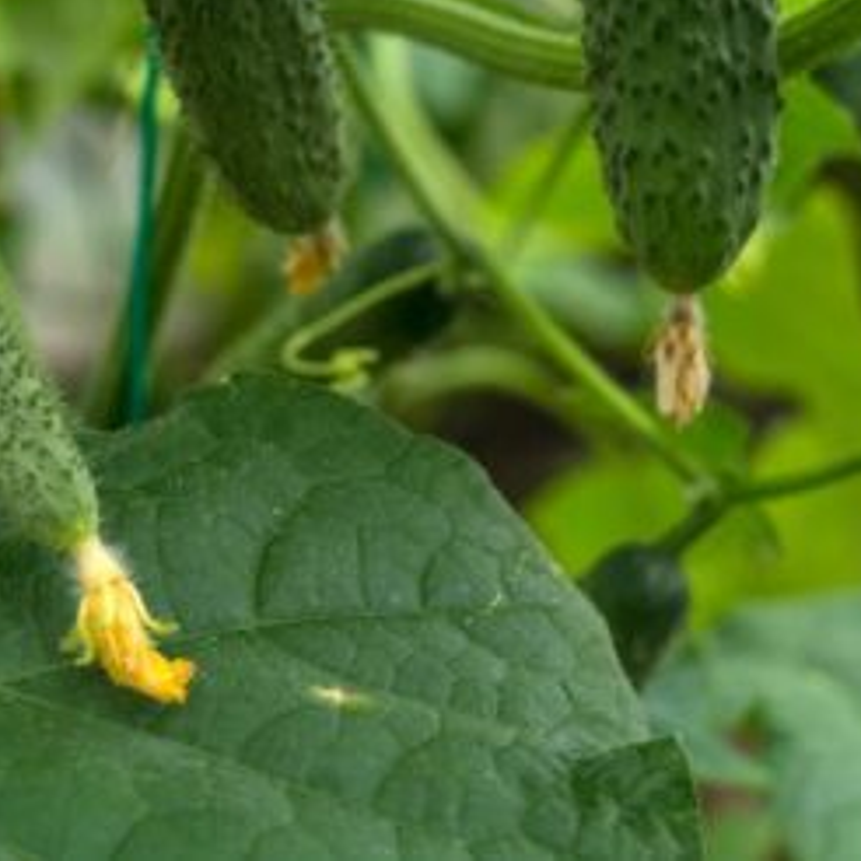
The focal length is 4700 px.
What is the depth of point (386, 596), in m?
0.614
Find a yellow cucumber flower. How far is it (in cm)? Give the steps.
Location: (124, 628)
Opposite edges: (75, 551), (166, 701)
Size in the image = √((166 - 75)² + (701 - 551)²) = 175 px
Physical size ≈ 2.2 cm
Distance from the camera = focal length · physical size / size in the image = 4700 · 2.2 / 175 = 59.1 cm
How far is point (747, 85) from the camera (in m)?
0.605
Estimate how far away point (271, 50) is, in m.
0.621
